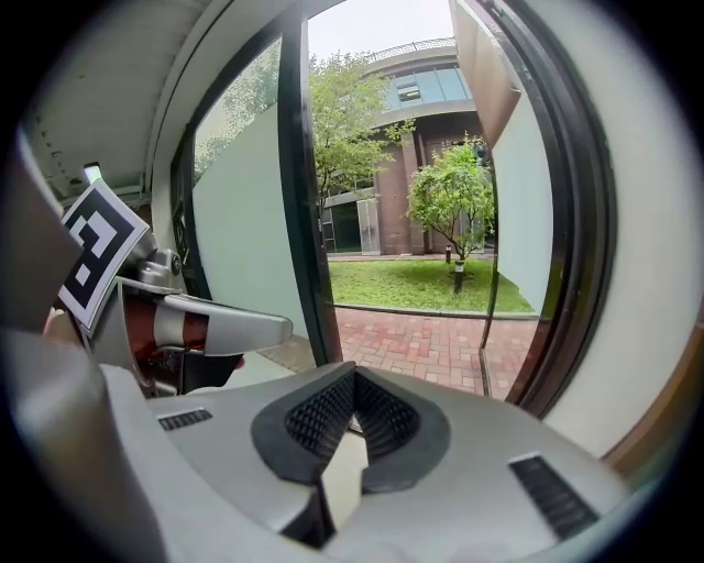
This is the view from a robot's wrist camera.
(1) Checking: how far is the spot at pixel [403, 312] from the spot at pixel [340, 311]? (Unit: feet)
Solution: about 3.1 feet
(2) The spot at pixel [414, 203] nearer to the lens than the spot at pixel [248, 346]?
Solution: no
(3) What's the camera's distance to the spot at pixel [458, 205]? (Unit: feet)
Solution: about 8.5 feet
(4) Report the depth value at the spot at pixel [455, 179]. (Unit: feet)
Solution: about 7.4 feet
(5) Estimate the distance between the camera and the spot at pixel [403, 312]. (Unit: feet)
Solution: about 7.1 feet
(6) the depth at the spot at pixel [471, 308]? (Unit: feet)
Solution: about 6.3 feet
